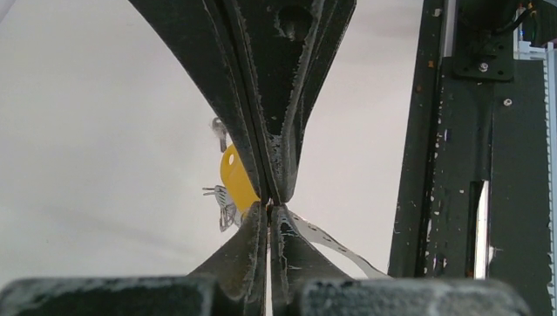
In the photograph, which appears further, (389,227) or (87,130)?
(87,130)

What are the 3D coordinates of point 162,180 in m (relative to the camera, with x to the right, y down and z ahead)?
(-0.150, 0.029, 0.481)

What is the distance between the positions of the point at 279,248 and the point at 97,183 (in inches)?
18.26

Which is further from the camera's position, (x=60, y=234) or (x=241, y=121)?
(x=60, y=234)

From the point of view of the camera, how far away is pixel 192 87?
537 mm

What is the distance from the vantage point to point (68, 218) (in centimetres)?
47.6

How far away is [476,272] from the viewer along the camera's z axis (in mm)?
378

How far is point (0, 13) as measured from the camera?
0.661m

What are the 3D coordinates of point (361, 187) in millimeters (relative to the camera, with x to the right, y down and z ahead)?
(97, 34, 440)

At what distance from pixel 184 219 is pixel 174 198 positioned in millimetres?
31

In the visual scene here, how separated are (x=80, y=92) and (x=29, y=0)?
10.42 inches

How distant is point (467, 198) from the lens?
0.412m

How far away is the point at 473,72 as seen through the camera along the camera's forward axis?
0.470m

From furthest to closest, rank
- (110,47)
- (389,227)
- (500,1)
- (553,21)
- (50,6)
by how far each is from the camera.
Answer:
1. (50,6)
2. (110,47)
3. (553,21)
4. (500,1)
5. (389,227)

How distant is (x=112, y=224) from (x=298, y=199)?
0.235m

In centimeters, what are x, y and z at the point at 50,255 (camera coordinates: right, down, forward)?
(-28.5, 12.1, 45.8)

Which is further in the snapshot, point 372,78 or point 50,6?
point 50,6

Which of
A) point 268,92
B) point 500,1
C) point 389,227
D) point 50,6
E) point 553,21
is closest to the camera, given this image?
point 268,92

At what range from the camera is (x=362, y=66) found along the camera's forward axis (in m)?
0.513

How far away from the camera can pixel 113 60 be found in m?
0.582

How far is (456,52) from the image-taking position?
0.485 m

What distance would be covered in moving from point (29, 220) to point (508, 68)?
64.3cm

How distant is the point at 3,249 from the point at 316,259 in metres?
0.536
